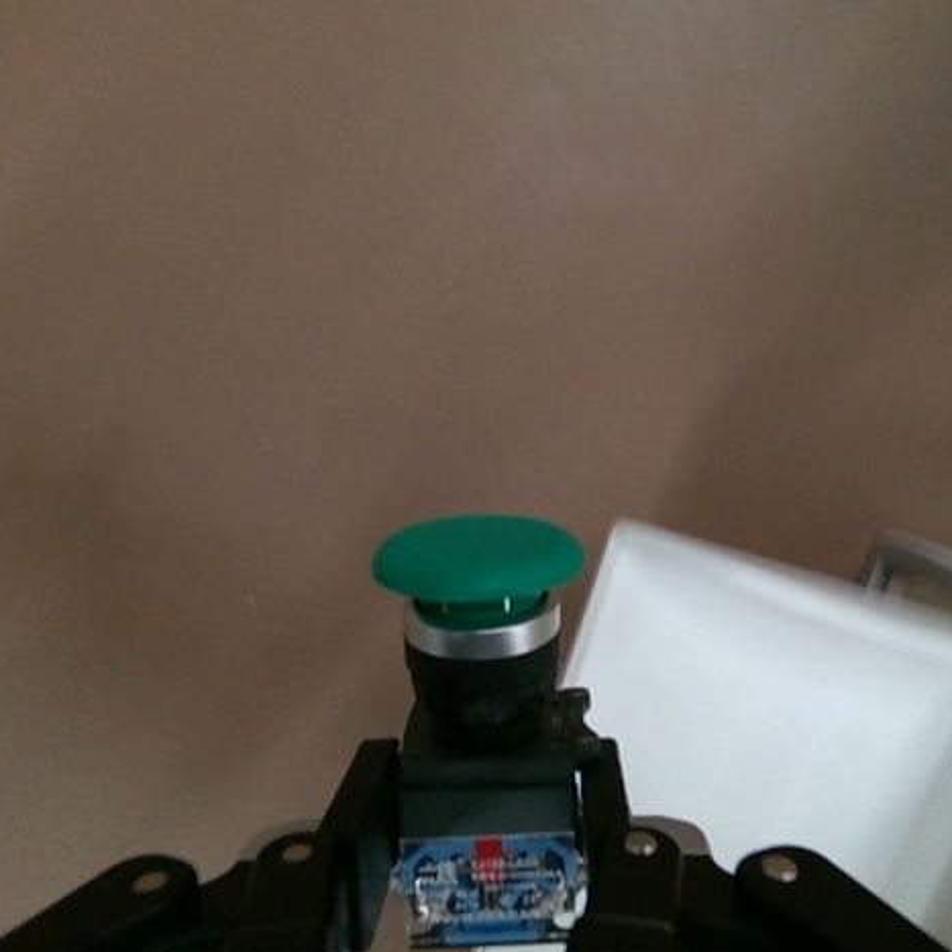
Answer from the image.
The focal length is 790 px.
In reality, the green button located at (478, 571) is 1.5 inches wide.
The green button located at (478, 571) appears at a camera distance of 5.3 inches.
